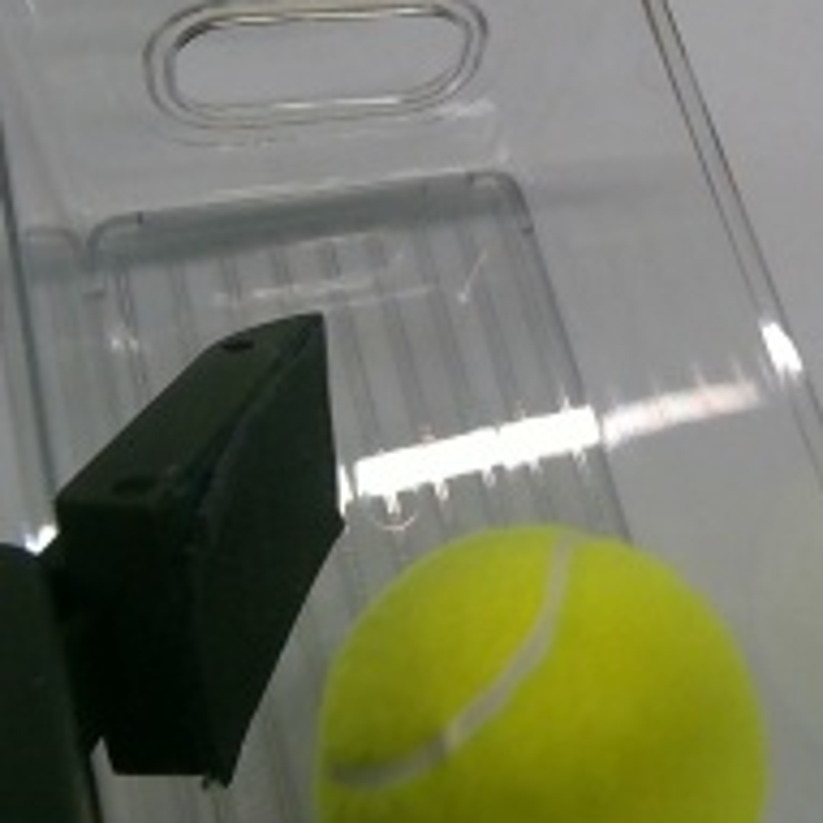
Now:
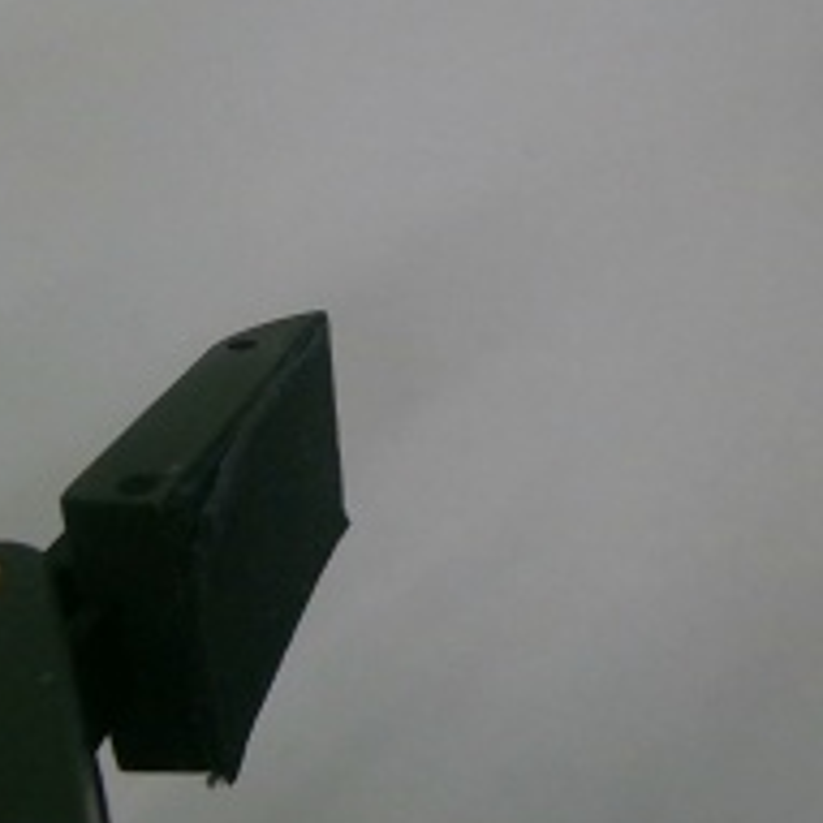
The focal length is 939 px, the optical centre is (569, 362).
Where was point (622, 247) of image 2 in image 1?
out of view
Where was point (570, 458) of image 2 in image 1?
out of view
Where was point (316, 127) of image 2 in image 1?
out of view
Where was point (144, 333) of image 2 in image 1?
out of view
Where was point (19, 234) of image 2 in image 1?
out of view
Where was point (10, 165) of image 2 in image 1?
out of view
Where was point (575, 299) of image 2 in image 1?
out of view
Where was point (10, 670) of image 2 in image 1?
on the gripper
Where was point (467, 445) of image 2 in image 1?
out of view
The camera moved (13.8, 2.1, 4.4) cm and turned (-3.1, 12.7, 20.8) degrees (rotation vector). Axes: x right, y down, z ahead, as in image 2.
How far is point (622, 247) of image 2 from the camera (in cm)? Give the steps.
Match in image 1: out of view, so can't triangulate
Estimated depth ≈ 23.9 cm
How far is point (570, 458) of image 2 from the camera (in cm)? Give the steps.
Match in image 1: out of view, so can't triangulate
Estimated depth ≈ 21.1 cm
